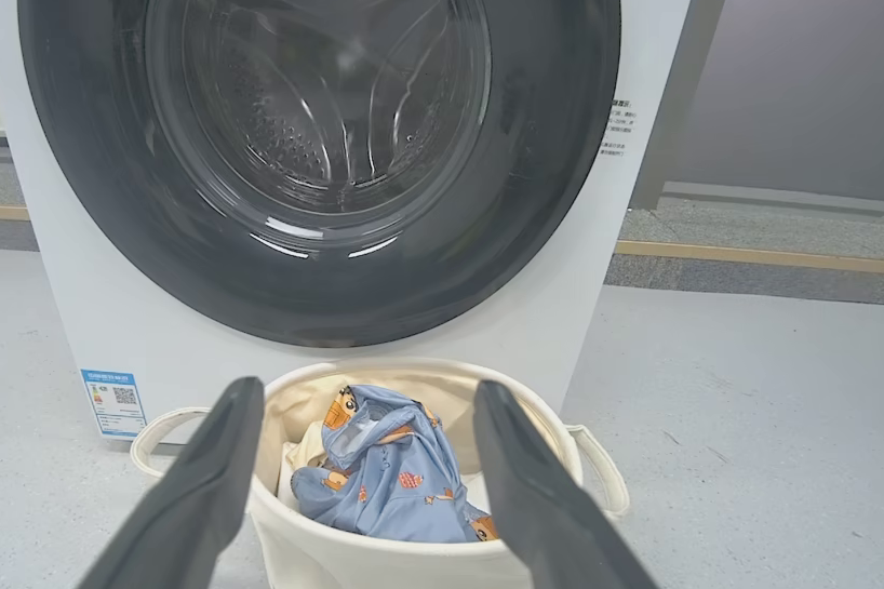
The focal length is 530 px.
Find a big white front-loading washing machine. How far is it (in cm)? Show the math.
Pixel: (327, 139)
Edges: (26, 198), (629, 198)
Span in pixels = 629 − 26 = 603 px
Real span ≈ 59.8 cm
Depth = focal length × real span / span in pixels = 530 × 59.8 / 603 = 52.6 cm
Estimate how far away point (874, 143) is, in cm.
137.6
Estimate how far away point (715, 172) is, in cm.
144.2
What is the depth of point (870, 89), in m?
1.303
